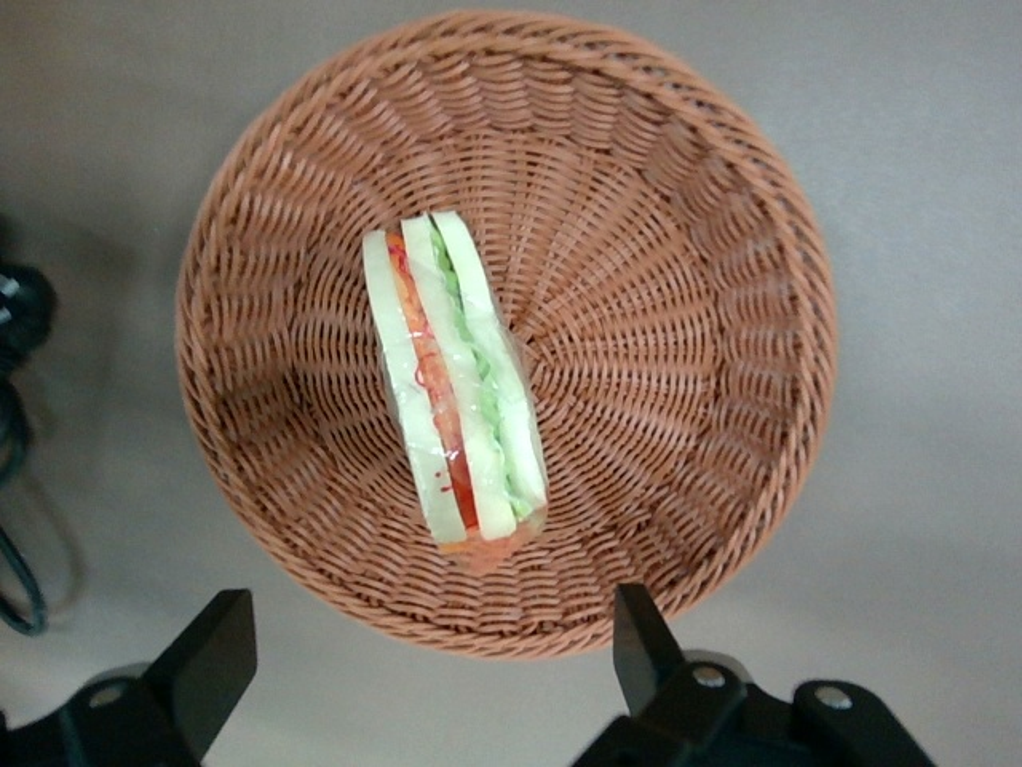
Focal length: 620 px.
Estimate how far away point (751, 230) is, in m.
0.26
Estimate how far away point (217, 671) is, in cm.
12.5
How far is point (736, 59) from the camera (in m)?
0.28
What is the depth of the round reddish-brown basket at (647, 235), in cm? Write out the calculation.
Physical span ≈ 29.0 cm
Opposite edges: (206, 459), (807, 207)
Span in the image = sqrt((807 - 206)^2 + (459 - 207)^2) = 652 px
Distance from the camera = focal length * physical span / span in the image = 620 * 29.0 / 652 = 27.6 cm
